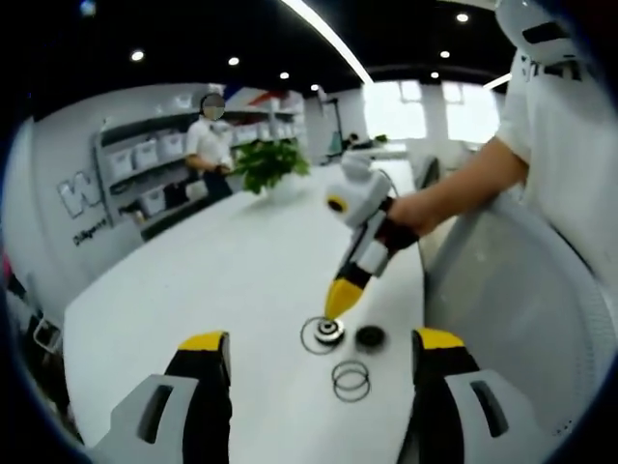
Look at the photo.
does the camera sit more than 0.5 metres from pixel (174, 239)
Yep
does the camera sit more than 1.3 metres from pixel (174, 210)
Yep
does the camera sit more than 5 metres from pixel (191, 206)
Nope
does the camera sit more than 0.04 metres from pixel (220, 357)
Yep
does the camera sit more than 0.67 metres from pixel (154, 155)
Yep
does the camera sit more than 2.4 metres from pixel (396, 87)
Yep
